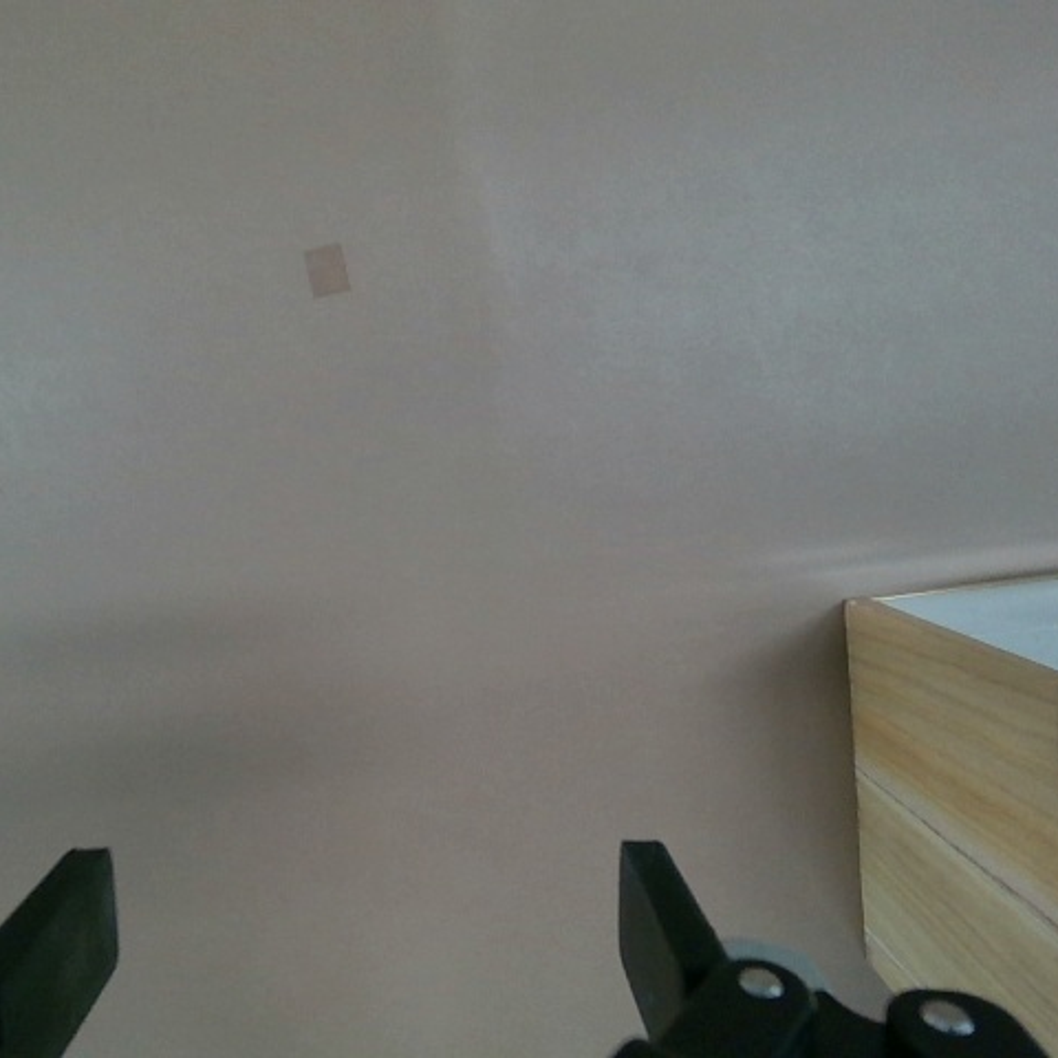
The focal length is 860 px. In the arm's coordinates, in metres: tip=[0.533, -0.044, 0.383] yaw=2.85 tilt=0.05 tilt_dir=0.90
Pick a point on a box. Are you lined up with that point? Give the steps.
Box: pixel (984, 794)
Going straight down, the gripper lands at: (420, 556)
Offset right in the image ≈ 0.276 m
Offset up in the image ≈ -0.102 m
Image right, in the arm's axes = (cos(yaw), sin(yaw)) = (cos(2.85), sin(2.85)) = (-0.958, 0.287)
Image up, in the arm's axes = (-sin(yaw), cos(yaw)) = (-0.287, -0.958)
Move = offset right · image right + offset up · image up = 0.276 · (-0.958, 0.287) + (-0.102) · (-0.287, -0.958) = (-0.235, 0.177) m
Goal = tip + move = (0.533, -0.044) + (-0.235, 0.177) = (0.298, 0.133) m
Distance to move = √((-0.235)² + 0.177²) = 0.294 m
Lined up (within 0.02 m)? 0.294 ≥ 0.02, so no
